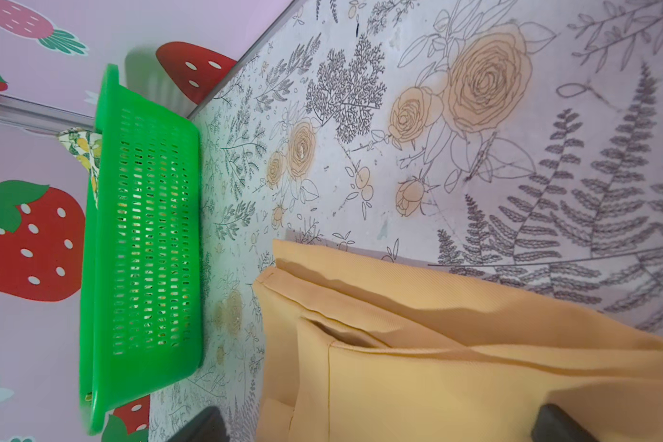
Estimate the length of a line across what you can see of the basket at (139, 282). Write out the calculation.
Actual size ≈ 31.0 cm
Opposite edges: (139, 396), (145, 99)
Size in pixels = √((145 − 139)² + (396 − 99)²) = 297 px
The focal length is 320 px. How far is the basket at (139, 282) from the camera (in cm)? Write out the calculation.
Depth = focal length × actual size ÷ size in pixels = 320 × 31.0 ÷ 297 = 33.4 cm
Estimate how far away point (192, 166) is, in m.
0.408
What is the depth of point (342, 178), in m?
0.204
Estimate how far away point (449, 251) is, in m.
0.145
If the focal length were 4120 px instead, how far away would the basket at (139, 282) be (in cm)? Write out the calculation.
Depth = focal length × actual size ÷ size in pixels = 4120 × 31.0 ÷ 297 = 430.0 cm
